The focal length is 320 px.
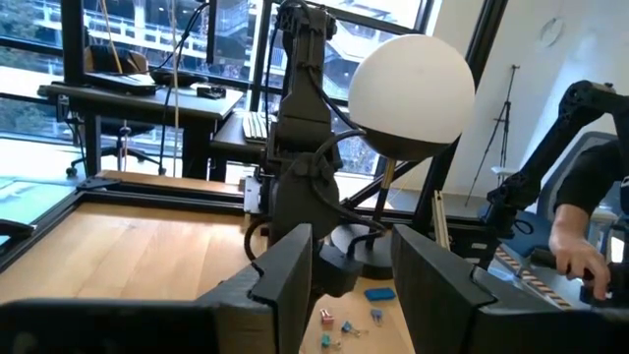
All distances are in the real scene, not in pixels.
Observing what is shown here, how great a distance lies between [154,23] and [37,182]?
162.9cm

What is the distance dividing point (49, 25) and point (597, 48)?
4715 millimetres

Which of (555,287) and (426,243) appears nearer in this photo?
(426,243)

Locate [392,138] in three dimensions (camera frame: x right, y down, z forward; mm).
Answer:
(109, -61, 463)

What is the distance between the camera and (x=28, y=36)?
8.534 feet

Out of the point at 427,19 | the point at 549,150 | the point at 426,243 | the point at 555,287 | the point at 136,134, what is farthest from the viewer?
the point at 427,19

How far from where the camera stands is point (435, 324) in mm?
72

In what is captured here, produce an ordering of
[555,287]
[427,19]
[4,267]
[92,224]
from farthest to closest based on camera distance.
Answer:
[427,19] > [555,287] > [92,224] > [4,267]

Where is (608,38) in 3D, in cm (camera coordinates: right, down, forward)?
(251.0, -121.9, 271.8)

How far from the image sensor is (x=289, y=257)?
0.077m

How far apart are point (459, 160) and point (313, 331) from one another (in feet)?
11.191

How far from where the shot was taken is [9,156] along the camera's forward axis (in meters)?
2.457

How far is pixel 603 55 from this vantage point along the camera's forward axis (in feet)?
9.009

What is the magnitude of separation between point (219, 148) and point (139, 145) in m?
2.234

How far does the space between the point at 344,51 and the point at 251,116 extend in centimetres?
232.7

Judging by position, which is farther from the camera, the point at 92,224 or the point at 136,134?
the point at 136,134

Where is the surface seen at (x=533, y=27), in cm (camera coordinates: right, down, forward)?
(198.3, -141.0, 289.2)

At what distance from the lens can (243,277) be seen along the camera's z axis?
6.6cm

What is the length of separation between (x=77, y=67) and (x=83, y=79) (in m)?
0.032

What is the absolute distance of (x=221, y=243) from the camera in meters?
0.556

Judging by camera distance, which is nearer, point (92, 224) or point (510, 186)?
point (92, 224)

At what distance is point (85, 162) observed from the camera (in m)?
1.874

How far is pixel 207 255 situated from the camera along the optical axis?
0.519m
